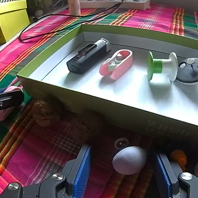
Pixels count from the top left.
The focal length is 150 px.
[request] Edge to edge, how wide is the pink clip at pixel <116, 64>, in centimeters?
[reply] 2.6 centimeters.
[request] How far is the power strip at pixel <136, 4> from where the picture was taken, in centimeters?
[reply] 37.5 centimeters.
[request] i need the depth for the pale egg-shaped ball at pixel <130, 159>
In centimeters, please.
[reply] 10.1 centimeters.
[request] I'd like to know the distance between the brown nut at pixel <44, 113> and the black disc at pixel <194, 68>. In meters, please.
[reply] 0.166 meters.
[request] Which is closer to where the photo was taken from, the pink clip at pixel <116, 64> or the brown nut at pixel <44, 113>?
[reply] The brown nut.
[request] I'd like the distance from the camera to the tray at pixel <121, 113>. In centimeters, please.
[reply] 11.9 centimeters.
